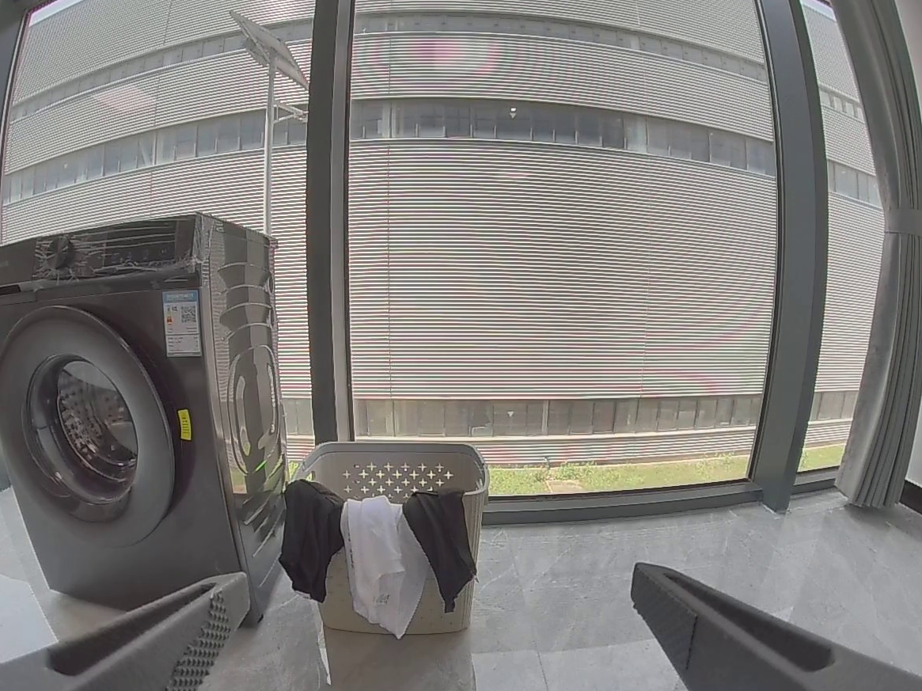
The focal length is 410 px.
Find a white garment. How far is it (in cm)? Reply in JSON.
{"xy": [385, 560], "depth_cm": 65.9}
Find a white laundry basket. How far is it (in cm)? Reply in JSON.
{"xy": [364, 467], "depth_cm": 95.3}
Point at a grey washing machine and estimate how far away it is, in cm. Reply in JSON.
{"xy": [132, 340], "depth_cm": 61.7}
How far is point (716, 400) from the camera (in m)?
1.22
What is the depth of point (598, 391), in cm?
119.9
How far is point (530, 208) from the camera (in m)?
1.09
